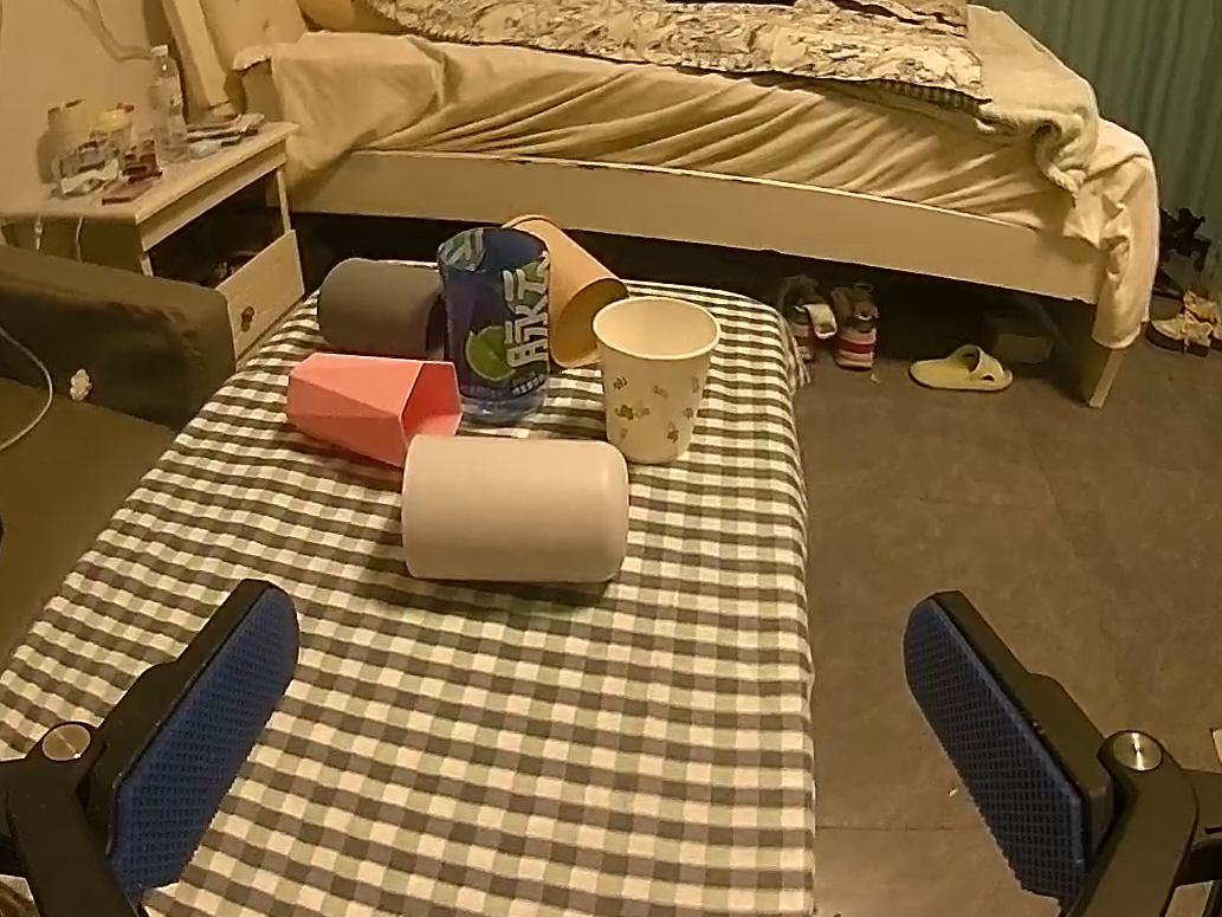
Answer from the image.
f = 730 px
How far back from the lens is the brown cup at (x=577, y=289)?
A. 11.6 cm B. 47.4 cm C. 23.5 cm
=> B
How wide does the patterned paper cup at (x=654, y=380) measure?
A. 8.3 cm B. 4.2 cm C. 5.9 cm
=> C
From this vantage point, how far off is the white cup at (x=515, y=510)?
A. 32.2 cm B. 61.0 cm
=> A
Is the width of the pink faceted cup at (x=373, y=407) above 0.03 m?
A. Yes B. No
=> A
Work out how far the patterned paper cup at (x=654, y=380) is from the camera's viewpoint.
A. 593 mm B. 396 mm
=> B
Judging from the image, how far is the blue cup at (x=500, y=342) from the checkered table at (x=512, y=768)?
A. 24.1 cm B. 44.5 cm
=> A
